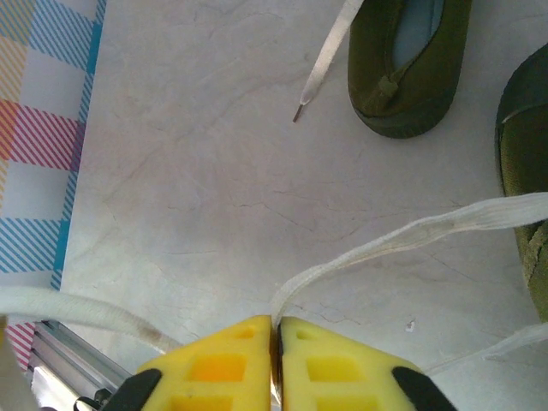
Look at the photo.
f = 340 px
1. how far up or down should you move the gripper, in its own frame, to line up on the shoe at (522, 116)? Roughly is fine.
It's 4 centimetres up.
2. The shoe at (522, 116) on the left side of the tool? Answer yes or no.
No
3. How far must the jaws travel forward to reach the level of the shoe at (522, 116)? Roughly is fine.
It's 12 centimetres.
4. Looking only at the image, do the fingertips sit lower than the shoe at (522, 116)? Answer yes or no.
Yes.
